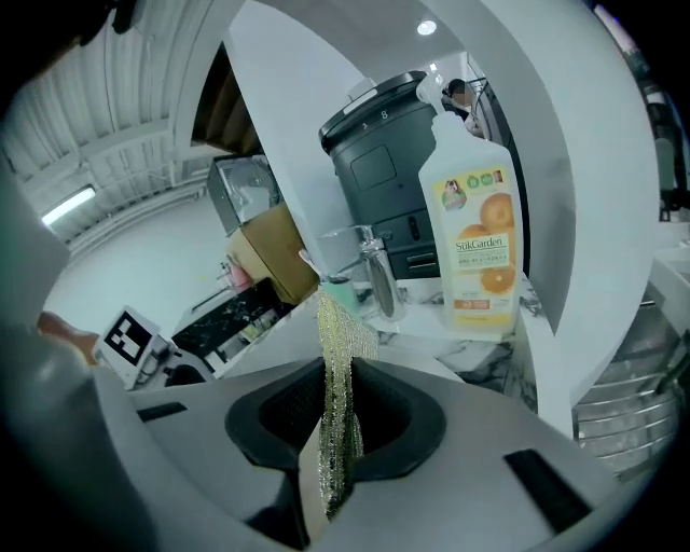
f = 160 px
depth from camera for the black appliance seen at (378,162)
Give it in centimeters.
Depth: 50.1 centimeters.

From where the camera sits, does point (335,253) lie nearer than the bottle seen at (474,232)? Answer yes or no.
no

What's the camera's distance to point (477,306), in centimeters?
Point (477,306) sits about 16.3 centimeters away.

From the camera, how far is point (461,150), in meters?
Its depth is about 0.114 meters.

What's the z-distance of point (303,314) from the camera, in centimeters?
It's roughly 38.5 centimeters from the lens.

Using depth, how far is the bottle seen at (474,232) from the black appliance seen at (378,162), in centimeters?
Around 51.3 centimeters, point to point.

